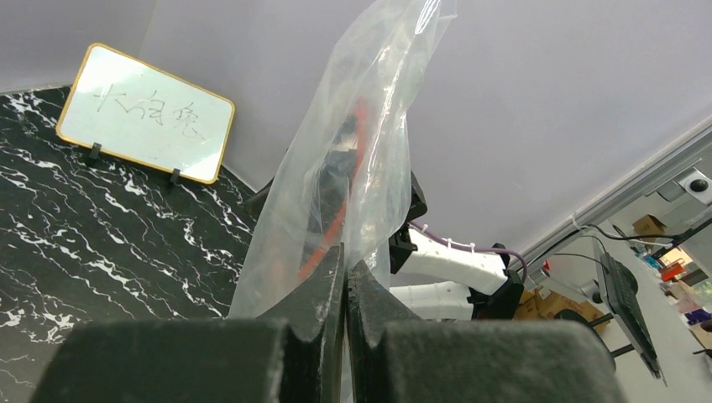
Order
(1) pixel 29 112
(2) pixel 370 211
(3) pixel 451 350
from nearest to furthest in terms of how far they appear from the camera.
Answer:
(3) pixel 451 350
(2) pixel 370 211
(1) pixel 29 112

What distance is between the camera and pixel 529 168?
2.412 feet

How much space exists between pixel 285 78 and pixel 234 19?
168 mm

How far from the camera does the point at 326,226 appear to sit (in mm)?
124

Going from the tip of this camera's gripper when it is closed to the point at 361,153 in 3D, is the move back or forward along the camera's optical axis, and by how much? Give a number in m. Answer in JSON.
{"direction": "back", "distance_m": 0.032}

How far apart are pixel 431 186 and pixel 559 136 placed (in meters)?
0.27

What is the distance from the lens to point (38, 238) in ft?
1.79

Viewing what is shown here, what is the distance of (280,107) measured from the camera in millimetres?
855

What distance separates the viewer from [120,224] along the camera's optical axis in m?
0.64

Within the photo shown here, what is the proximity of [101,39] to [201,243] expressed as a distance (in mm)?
525

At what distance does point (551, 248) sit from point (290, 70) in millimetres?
688

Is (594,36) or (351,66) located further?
(594,36)

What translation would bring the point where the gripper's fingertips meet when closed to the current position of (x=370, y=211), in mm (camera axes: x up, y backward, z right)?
(16, 33, 9)

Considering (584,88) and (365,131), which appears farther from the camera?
(584,88)

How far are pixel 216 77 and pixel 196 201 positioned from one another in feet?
1.03

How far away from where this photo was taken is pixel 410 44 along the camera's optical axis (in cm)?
12.2

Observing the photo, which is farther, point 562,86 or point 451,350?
point 562,86

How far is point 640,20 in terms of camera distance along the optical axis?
0.58 metres

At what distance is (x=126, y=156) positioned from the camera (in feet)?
2.35

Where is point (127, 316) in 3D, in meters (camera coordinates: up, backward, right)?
(-0.170, -0.546, -0.338)

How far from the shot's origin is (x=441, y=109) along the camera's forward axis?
742 mm

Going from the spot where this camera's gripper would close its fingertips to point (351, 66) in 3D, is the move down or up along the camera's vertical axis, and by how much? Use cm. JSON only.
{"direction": "up", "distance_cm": 6.8}

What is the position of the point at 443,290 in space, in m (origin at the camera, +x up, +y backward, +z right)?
(-0.152, -0.641, 0.167)

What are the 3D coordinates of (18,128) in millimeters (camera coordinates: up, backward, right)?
(137, -646, -597)

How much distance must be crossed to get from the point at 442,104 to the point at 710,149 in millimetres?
463

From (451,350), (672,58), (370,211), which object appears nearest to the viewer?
(451,350)

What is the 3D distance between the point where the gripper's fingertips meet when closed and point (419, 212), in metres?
0.36
